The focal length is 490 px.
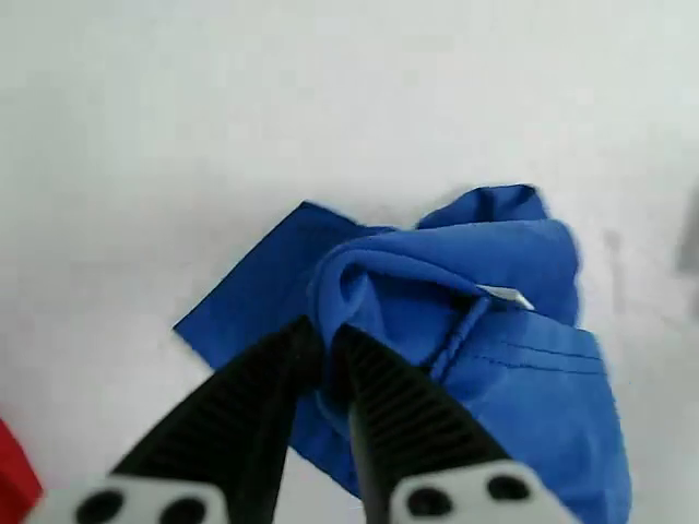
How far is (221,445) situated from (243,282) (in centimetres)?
19.8

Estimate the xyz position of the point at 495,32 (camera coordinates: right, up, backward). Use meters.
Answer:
(0.087, 0.137, -0.297)

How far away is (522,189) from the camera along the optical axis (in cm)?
27.2

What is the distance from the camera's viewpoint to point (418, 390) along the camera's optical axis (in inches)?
4.03

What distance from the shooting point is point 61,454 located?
273mm

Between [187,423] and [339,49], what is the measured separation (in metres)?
0.263

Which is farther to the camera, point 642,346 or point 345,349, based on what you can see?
point 642,346

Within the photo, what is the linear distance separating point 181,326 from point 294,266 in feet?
0.235

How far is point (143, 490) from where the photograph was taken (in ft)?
0.238

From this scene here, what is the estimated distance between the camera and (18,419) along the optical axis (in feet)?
0.907

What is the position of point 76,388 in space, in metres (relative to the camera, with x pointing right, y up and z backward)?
(-0.153, -0.071, -0.278)

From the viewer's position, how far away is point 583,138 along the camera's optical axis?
0.931 feet

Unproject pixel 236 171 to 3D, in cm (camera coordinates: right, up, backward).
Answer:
(-6.7, 5.3, -29.2)

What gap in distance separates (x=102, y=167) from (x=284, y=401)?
250mm

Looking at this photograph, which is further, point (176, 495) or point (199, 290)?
point (199, 290)

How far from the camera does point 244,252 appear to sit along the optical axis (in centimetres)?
28.4

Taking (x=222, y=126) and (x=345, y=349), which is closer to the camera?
(x=345, y=349)

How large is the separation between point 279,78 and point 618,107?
0.200 metres

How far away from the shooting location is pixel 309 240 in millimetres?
280

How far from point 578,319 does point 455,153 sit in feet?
0.372

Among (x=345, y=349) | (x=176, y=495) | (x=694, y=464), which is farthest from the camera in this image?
(x=694, y=464)

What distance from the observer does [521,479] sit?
7.6 cm

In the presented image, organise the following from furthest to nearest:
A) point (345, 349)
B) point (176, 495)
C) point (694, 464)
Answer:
1. point (694, 464)
2. point (345, 349)
3. point (176, 495)
